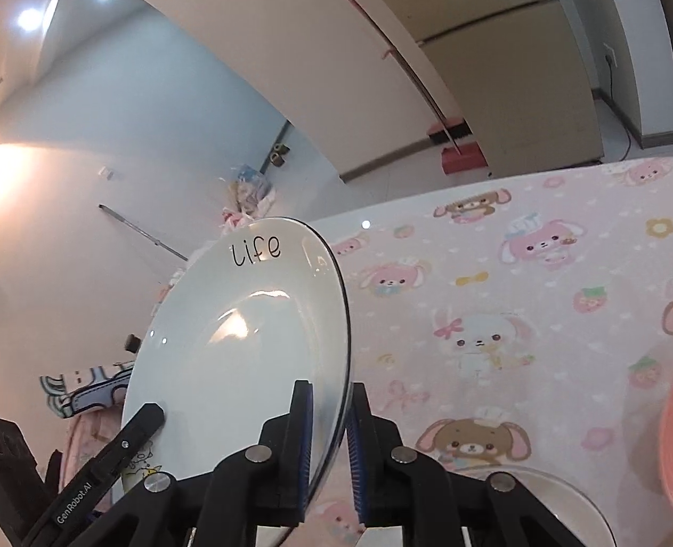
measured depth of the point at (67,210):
170.5 cm
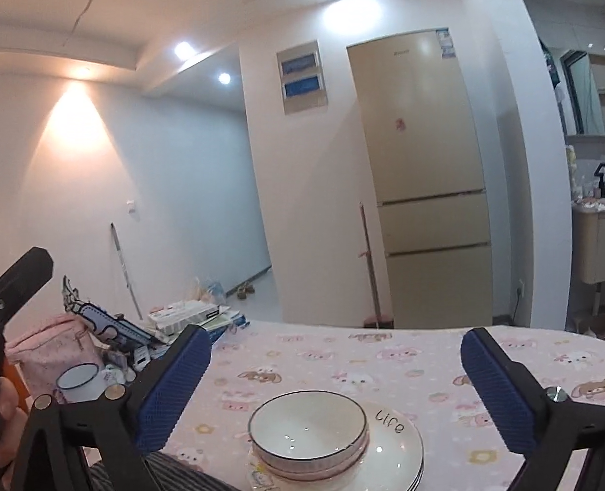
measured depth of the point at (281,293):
229.4 cm
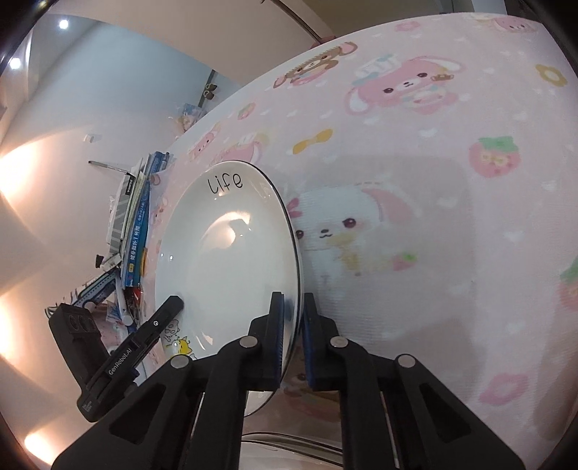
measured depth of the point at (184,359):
6.6 cm
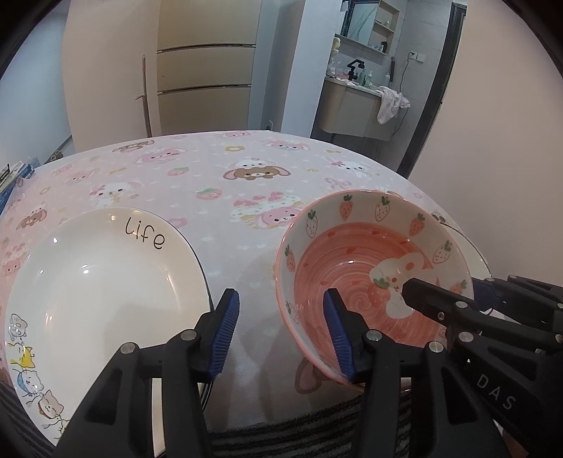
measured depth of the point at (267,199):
27.2 cm
